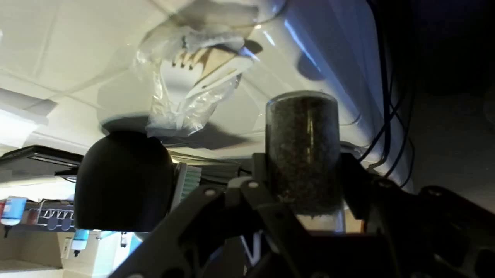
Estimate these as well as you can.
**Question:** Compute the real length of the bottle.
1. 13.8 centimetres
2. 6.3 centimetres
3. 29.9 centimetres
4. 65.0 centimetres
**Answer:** 2

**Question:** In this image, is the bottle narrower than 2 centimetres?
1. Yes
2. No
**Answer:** 2

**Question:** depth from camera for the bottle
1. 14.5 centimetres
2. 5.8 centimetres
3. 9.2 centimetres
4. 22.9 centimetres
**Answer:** 1

